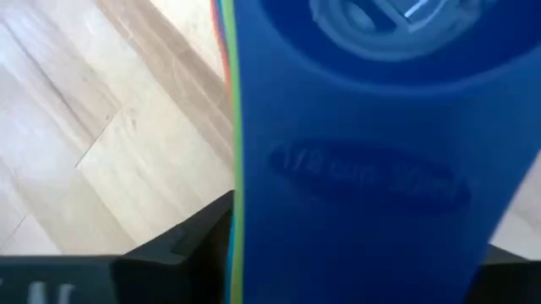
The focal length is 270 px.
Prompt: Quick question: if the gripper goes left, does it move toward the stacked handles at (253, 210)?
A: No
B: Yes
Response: B

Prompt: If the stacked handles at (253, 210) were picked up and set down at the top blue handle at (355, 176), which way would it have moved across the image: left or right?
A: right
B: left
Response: A

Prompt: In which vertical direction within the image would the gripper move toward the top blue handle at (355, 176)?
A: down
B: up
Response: B

